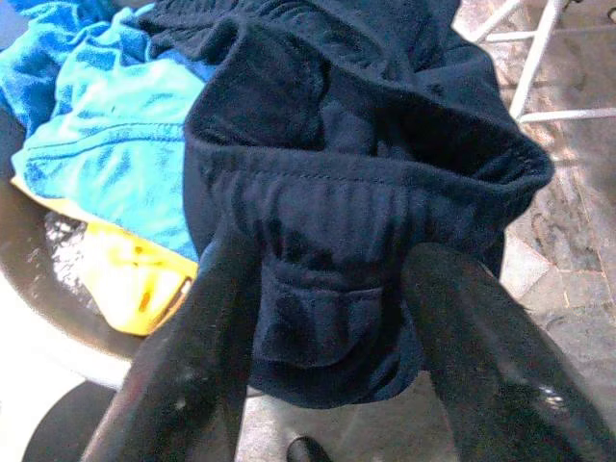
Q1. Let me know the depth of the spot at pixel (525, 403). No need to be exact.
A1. ~55 mm

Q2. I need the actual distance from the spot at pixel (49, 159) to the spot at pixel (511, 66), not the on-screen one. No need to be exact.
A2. ~1006 mm

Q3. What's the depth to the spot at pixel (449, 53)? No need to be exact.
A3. ~219 mm

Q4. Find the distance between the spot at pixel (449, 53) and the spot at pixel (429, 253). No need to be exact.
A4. ~177 mm

